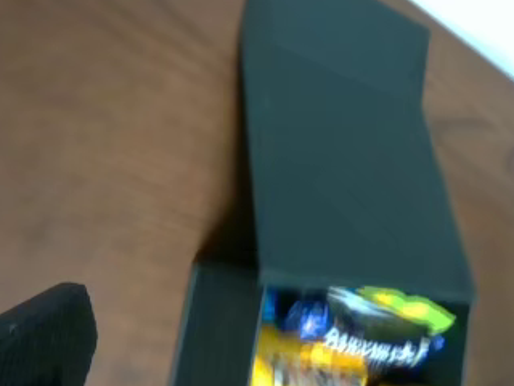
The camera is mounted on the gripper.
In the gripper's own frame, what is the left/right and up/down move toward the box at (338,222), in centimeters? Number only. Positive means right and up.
(0.5, -13.1)
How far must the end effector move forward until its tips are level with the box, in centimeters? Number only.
20.6
